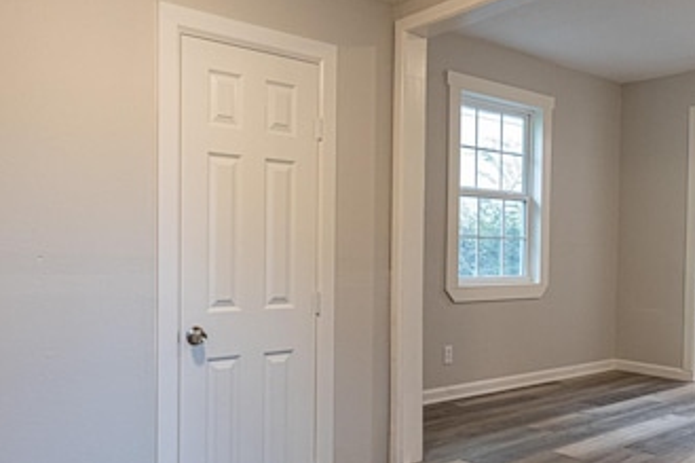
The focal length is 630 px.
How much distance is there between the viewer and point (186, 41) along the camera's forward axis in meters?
2.48

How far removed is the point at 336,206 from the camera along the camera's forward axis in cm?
283

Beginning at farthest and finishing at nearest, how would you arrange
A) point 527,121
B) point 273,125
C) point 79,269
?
point 527,121
point 273,125
point 79,269

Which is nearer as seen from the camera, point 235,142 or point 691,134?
point 235,142

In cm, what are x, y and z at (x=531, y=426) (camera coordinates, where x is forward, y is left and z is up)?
(356, -107, -114)

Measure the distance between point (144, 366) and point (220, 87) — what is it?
112 centimetres

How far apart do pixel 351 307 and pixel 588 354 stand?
9.94ft

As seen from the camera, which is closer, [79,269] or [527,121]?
[79,269]

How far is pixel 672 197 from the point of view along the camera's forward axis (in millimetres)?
4935

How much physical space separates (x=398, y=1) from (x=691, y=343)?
11.6 ft

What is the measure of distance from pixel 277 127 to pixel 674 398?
3400mm

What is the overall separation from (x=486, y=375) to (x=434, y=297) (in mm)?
778

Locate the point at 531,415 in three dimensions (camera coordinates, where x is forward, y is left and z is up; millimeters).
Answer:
(3791, -1143, -1144)

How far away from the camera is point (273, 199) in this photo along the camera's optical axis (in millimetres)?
2659

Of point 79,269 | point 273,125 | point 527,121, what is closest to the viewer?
point 79,269

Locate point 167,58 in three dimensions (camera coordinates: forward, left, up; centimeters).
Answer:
(241, 66, 64)

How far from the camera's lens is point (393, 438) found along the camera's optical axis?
2.95 m

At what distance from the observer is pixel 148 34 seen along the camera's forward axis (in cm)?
238

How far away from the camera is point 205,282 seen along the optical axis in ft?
8.18

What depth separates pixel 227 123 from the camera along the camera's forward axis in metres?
2.55

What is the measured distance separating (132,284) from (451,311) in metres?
2.41

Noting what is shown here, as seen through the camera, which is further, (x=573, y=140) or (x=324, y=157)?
(x=573, y=140)

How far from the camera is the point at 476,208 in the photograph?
4.48 metres
